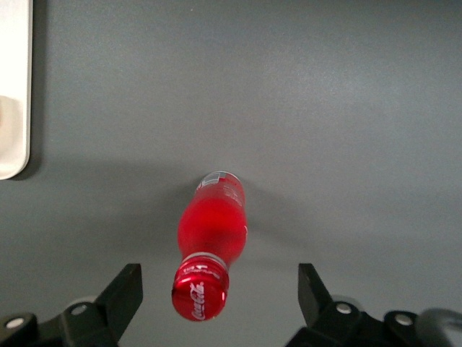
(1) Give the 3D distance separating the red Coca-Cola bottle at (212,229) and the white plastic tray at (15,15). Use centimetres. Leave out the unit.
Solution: 28.5
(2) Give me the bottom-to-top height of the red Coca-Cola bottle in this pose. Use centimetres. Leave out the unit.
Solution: 18.8
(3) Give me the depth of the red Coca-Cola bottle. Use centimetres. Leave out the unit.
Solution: 16.9
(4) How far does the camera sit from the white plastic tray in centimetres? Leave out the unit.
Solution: 26.4
